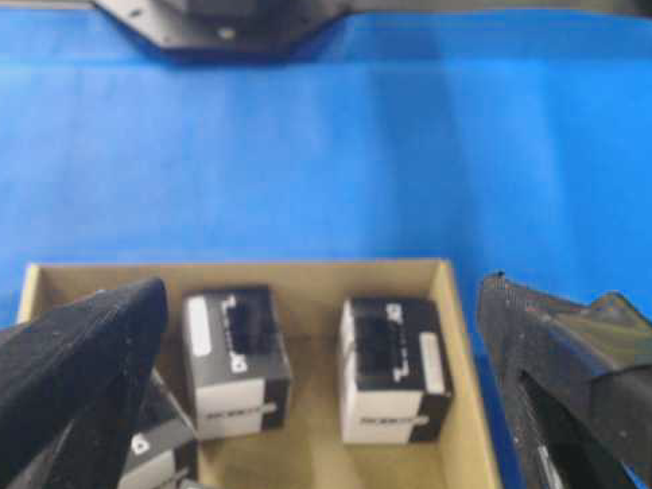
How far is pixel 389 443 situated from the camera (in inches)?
18.51

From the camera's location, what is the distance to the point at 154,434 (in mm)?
404

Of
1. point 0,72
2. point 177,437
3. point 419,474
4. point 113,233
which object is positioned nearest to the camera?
point 177,437

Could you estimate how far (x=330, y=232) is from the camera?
56.0 cm

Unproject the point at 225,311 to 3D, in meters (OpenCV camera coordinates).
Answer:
(-0.052, 0.035, 0.453)

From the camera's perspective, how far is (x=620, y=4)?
75.0 centimetres

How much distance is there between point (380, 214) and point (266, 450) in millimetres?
183

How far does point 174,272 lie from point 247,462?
0.107 metres

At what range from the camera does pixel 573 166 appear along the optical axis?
0.618m

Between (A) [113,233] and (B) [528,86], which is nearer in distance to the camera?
(A) [113,233]

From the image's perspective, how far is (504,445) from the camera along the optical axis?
0.477m

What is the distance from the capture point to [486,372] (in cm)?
50.3

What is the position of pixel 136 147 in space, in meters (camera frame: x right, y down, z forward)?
(-0.128, -0.066, 0.594)

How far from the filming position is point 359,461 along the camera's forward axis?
1.516 feet

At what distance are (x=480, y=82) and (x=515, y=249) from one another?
0.161m

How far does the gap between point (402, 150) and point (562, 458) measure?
1.619ft

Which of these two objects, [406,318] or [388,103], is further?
[388,103]

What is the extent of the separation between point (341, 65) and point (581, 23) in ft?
0.658

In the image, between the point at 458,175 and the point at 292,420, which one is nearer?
the point at 292,420

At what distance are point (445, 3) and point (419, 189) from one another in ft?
0.707

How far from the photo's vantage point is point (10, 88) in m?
0.621

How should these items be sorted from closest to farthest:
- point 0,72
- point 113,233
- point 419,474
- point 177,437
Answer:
point 177,437 < point 419,474 < point 113,233 < point 0,72

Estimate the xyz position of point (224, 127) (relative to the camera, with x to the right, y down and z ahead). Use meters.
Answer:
(-0.071, -0.082, 0.613)
